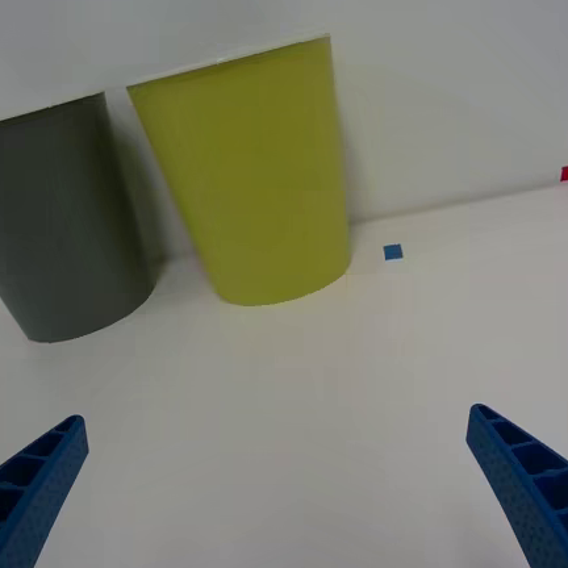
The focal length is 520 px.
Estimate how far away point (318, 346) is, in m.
0.426
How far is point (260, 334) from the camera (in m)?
0.464
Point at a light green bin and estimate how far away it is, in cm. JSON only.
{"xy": [262, 175], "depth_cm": 44.4}
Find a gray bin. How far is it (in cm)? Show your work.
Position in the image: (55, 214)
Edge pixels: (15, 118), (93, 332)
Size in the image = sqrt((93 - 15)^2 + (332 - 118)^2) = 228 px
Actual size: about 22.4 cm
Depth = focal length * actual size / size in the image = 520 * 22.4 / 228 = 51.1 cm
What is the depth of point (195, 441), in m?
0.357
